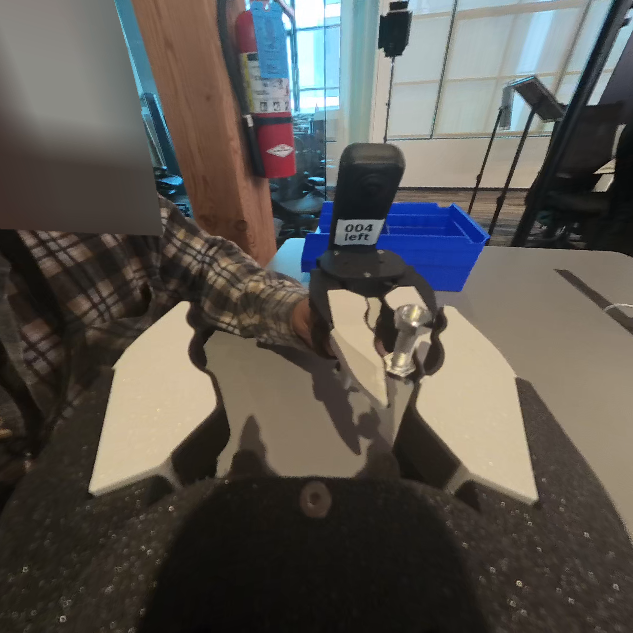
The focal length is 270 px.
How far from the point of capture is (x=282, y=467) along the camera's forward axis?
0.783 feet

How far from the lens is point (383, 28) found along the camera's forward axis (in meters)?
2.53

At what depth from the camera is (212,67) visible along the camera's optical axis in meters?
0.55

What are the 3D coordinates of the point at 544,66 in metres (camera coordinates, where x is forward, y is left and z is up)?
(3.636, -3.121, 3.419)

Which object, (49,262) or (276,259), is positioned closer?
(49,262)

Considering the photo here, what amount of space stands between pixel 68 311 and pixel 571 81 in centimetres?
601.2

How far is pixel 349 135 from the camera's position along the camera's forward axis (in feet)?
12.98

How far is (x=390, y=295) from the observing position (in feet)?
0.65

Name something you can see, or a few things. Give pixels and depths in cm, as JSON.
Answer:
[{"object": "bolt", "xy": [407, 339], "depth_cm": 13.6}, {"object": "blue bin", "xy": [431, 246], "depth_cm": 41.7}, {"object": "red fire extinguisher", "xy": [270, 113], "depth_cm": 61.0}, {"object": "wooden pillar", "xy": [202, 120], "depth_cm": 61.0}]

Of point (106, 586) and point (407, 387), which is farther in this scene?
point (407, 387)

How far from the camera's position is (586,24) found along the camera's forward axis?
337.3 centimetres

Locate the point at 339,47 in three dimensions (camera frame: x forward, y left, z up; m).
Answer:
(3.629, -0.309, 3.679)

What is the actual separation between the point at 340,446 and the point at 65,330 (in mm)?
272

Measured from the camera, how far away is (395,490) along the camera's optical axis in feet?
0.17

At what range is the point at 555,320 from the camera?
15.72 inches

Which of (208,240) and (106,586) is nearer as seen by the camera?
(106,586)

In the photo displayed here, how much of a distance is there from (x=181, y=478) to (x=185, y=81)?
2.596 feet

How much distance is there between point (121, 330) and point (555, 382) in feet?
1.61
